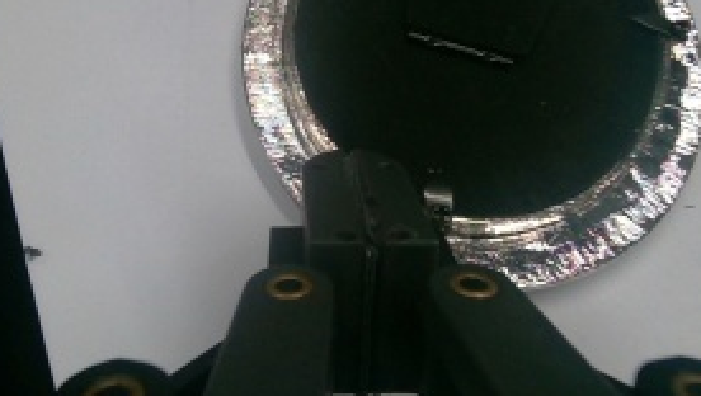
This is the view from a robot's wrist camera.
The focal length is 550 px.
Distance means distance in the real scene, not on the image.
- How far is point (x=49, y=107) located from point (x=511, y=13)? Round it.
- In the real scene, point (x=49, y=107) and point (x=511, y=13) are separated by 13 cm, point to point.
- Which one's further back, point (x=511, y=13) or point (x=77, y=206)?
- Between point (x=511, y=13) and point (x=77, y=206), the more distant from the lens is point (x=511, y=13).
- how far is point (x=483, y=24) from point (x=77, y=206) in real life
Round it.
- A straight line from point (x=77, y=206) to point (x=483, y=24) would be 11 cm long.
